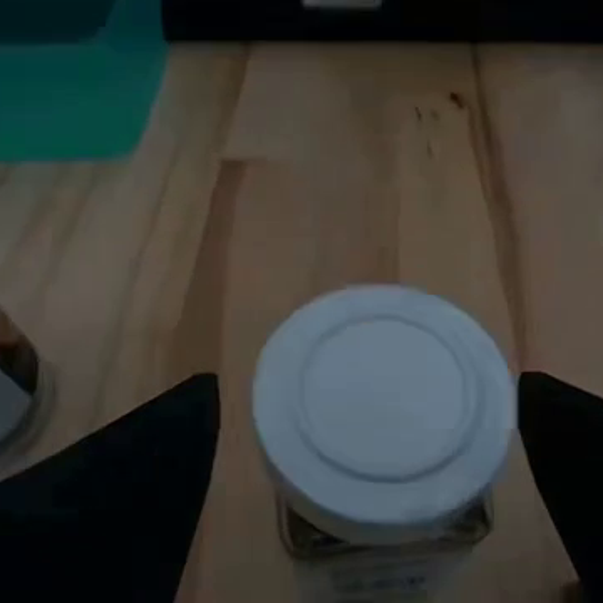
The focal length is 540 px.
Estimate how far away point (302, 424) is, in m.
0.09
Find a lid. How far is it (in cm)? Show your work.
Location: (384, 394)
Endpoints: (264, 453), (506, 368)
Span in pixels = √((506 − 264)² + (453 − 368)²) = 256 px
Physical span ≈ 4.4 cm
Depth = focal length × physical span ÷ span in pixels = 540 × 4.4 ÷ 256 = 9.3 cm
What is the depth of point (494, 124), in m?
0.30
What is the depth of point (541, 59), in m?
0.33
